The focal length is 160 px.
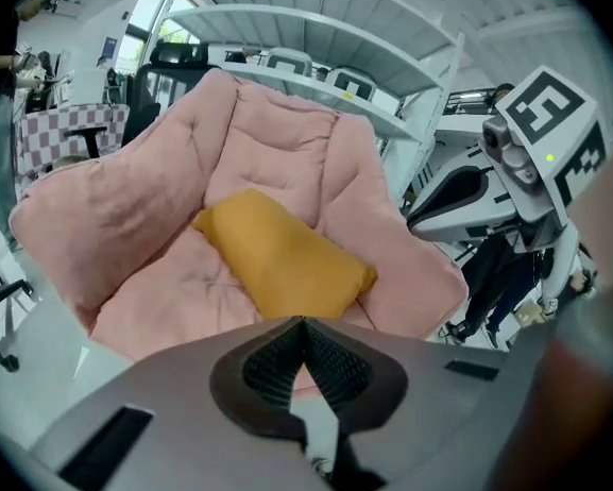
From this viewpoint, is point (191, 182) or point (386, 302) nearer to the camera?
point (386, 302)

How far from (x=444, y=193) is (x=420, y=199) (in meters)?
0.028

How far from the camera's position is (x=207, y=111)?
1.043 ft

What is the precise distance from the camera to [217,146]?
0.386 metres

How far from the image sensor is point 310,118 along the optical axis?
46.5cm

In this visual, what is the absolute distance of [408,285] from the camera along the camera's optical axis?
0.730ft

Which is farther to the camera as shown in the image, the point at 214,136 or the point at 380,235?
the point at 214,136

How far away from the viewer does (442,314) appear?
0.179m

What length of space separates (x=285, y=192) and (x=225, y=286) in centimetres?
34.1

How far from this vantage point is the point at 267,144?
1.565ft

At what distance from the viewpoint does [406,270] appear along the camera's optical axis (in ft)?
0.766

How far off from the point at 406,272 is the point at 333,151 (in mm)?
462

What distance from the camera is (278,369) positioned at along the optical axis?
0.077 m

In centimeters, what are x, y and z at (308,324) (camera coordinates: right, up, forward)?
(0.2, -5.3, 10.1)

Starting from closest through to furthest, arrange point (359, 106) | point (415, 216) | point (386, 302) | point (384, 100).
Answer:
point (415, 216), point (386, 302), point (359, 106), point (384, 100)

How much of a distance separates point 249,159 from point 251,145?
5.6cm

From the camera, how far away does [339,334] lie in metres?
0.082

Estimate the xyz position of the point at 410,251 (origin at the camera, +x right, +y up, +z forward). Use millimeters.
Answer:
(172, -11, 241)

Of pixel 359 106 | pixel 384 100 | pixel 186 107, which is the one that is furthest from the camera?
pixel 384 100

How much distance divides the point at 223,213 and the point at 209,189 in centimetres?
18.4

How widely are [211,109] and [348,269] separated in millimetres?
540

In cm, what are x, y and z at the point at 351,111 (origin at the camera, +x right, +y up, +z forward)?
(29.1, 85.3, 82.3)
